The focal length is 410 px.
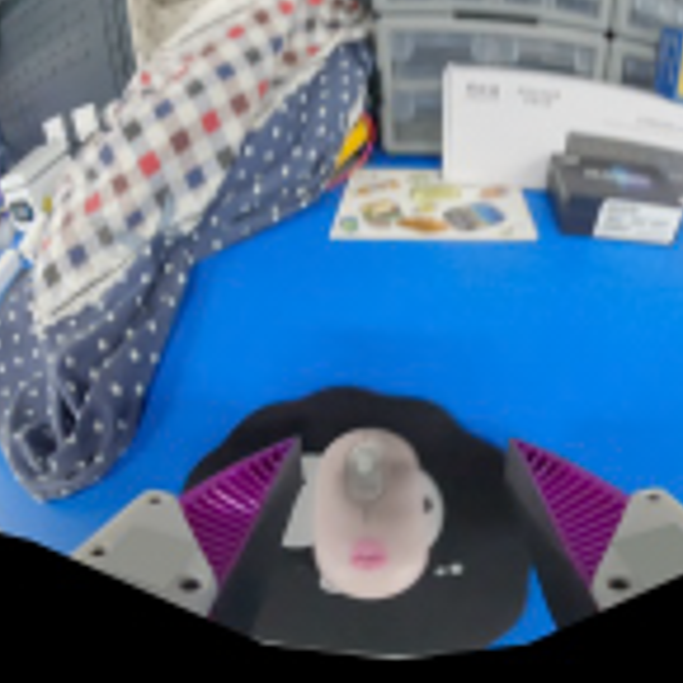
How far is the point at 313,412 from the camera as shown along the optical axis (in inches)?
11.07

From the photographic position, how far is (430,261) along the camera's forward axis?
37.2 centimetres

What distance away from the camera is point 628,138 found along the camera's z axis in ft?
1.124

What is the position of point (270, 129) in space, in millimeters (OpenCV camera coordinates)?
(-78, -212, 378)

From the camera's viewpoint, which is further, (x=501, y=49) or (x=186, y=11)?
(x=186, y=11)

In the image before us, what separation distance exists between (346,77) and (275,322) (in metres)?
0.297

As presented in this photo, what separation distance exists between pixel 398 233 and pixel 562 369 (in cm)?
21.5

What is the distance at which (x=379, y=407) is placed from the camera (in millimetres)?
276

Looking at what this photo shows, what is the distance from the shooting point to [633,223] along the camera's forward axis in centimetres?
33.4

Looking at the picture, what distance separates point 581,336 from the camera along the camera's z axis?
0.289 metres

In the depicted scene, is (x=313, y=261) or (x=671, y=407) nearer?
(x=671, y=407)

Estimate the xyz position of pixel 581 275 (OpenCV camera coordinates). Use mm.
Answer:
(221, -57, 332)

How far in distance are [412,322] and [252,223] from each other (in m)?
0.207

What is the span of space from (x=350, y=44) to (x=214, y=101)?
195 millimetres

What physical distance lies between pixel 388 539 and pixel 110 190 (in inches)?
14.37

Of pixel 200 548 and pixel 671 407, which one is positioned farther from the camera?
pixel 671 407

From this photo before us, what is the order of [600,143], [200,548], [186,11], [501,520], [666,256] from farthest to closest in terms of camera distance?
1. [186,11]
2. [600,143]
3. [666,256]
4. [501,520]
5. [200,548]

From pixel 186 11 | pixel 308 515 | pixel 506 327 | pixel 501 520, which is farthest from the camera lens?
pixel 186 11

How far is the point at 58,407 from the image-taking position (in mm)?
264

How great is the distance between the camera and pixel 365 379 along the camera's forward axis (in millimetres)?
298

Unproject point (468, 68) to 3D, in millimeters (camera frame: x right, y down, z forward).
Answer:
(141, -316, 386)

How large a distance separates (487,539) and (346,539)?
0.082 metres

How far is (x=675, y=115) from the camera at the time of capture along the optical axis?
0.971ft
